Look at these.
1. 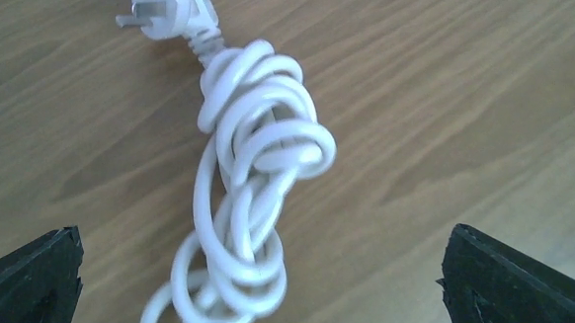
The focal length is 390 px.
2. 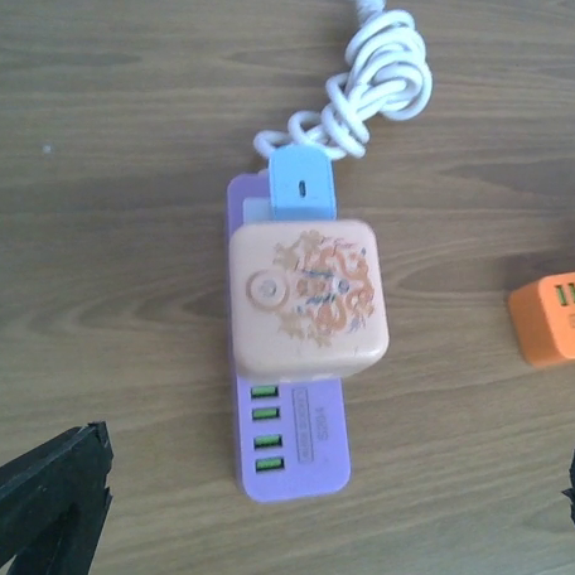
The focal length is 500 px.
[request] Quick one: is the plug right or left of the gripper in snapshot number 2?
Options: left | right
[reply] right
